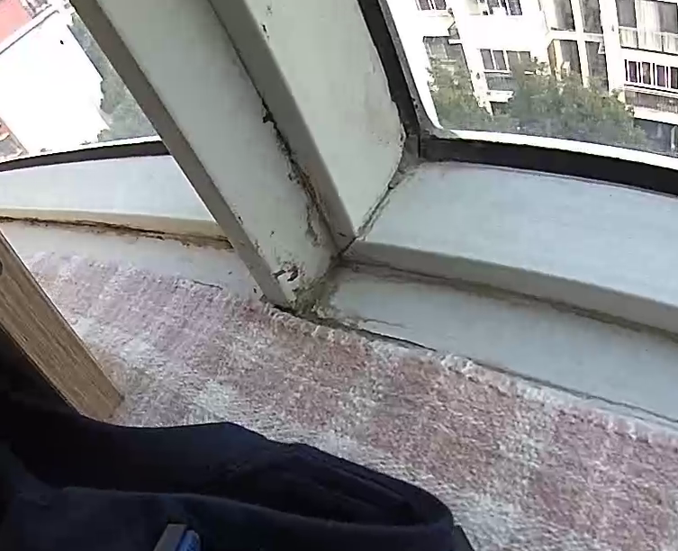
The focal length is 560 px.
In camera coordinates, point (166,61) has a depth of 5.2 inches.
From the camera, point (131,235) is more distant than point (586,528) by 6.4 inches.
The segment joining point (667,486) and point (294,449) has a length of 3.7 inches.
The range from the camera to point (667,486) is 4.1 inches.
Point (378,199) is at a depth of 7.3 inches.
The distance between the lens and point (254,447) is 5.5 inches.
From where the picture was taken, point (294,449) is about 5.3 inches away.
